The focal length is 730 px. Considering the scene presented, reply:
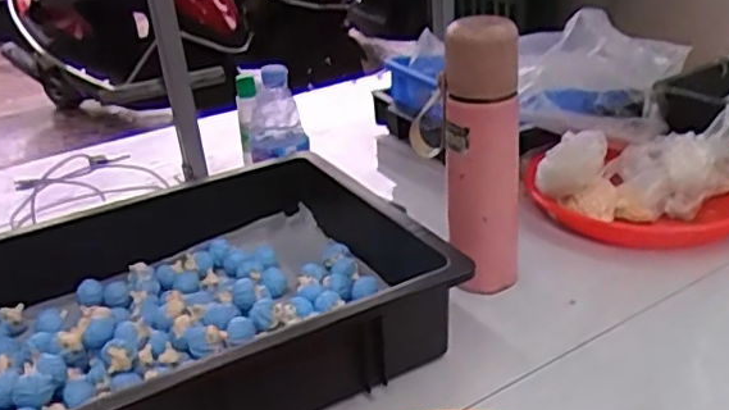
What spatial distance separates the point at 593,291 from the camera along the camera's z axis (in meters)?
0.689

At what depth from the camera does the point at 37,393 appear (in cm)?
54.1

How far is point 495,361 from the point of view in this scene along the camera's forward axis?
0.610 m

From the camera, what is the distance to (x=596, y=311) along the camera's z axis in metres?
0.662

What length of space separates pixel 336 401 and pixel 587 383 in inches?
7.84

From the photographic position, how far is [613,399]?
0.559m

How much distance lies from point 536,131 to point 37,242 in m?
0.570

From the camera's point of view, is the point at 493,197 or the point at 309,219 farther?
the point at 309,219

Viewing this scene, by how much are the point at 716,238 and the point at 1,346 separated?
0.686m

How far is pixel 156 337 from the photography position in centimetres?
61.9

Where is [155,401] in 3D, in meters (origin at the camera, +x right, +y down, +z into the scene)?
(-0.134, 0.126, 0.472)

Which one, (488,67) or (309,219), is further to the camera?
(309,219)

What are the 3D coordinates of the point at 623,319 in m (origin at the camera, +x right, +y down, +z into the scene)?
(0.231, 0.102, 0.650)

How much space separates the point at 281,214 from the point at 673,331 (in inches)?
15.99

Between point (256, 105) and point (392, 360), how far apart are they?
45.4 centimetres

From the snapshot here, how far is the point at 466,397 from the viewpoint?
0.570 m

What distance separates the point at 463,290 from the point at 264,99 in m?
0.427

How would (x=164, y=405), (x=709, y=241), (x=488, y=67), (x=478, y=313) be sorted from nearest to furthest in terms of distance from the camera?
(x=164, y=405) < (x=488, y=67) < (x=478, y=313) < (x=709, y=241)

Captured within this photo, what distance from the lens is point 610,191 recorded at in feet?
2.595

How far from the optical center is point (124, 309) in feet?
2.157

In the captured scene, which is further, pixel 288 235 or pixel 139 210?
pixel 288 235

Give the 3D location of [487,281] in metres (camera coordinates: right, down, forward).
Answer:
(0.116, 0.072, 0.689)

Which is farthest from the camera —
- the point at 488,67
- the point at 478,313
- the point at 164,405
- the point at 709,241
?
the point at 709,241
